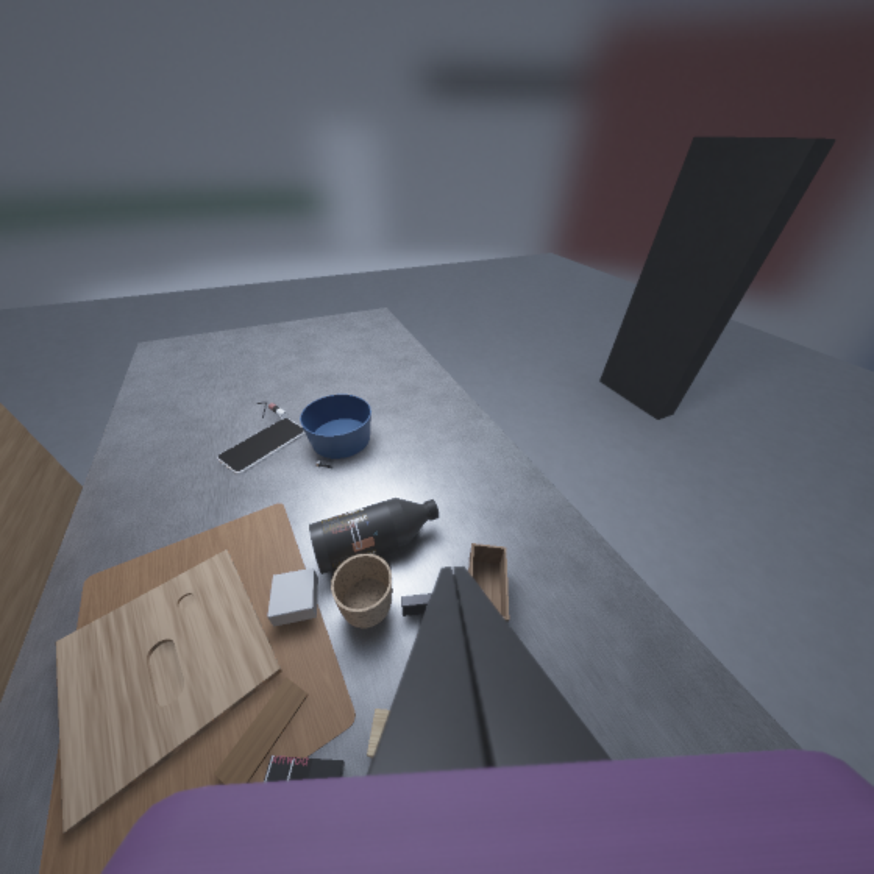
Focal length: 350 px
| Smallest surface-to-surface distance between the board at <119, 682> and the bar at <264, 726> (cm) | 1.0 |
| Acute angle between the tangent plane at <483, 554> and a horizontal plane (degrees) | 88 |
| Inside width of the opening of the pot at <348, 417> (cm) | 12.3 |
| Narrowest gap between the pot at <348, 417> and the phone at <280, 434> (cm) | 1.5 |
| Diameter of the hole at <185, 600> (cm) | 1.9 |
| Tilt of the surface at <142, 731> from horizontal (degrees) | 0 |
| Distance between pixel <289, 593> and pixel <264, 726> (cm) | 12.3 |
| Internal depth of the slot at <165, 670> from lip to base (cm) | 0.7 |
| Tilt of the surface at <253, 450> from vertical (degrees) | 90 |
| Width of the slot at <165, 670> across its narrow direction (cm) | 2.7 |
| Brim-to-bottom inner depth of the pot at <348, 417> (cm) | 5.5 |
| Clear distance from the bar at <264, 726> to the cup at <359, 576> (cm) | 7.5 |
